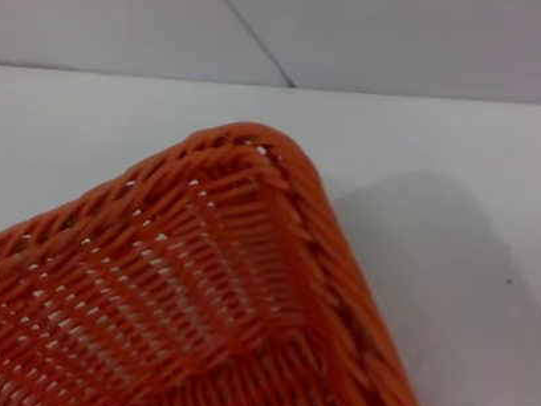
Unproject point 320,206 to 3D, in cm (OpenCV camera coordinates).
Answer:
(1.6, 0.1, 25.2)

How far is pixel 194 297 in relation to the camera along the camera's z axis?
33.0cm

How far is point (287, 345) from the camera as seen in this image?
1.098 feet

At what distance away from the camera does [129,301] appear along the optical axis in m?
0.326

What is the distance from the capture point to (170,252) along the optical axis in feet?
1.020

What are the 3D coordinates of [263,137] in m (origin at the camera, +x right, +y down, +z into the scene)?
(-0.002, -0.022, 0.273)

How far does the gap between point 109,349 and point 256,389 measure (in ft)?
0.217

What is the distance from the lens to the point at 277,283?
12.81 inches

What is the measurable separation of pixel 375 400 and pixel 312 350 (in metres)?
0.108

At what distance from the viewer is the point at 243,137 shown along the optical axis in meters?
0.277

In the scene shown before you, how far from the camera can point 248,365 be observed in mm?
337

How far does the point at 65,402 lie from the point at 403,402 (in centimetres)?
19.1

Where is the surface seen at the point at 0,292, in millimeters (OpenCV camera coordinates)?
(-105, 35, 312)

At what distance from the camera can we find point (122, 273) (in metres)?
0.315

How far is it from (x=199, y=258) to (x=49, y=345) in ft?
0.256

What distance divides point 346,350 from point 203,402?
0.398ft

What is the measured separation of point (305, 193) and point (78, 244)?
0.097m

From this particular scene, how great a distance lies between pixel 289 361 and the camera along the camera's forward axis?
332 mm
